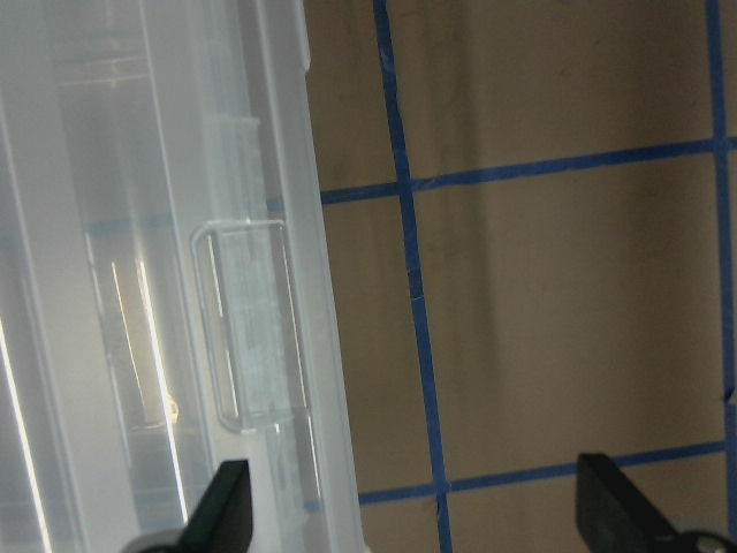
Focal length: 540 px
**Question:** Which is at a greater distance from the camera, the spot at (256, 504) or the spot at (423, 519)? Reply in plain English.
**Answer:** I think the spot at (423, 519).

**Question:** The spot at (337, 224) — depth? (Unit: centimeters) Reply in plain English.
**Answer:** It's about 39.6 centimetres away.

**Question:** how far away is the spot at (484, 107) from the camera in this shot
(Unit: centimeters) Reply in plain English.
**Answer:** It's about 38.7 centimetres away.

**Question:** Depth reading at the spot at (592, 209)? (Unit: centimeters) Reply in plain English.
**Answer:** Somewhere near 40.0 centimetres.

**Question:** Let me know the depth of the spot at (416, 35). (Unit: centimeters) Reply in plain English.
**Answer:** The camera is 37.8 centimetres from the spot at (416, 35).

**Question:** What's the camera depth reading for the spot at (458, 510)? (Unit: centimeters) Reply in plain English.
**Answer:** The camera is 43.3 centimetres from the spot at (458, 510).

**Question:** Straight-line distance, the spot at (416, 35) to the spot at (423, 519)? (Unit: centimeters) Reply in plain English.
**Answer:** About 37.1 centimetres, straight-line.

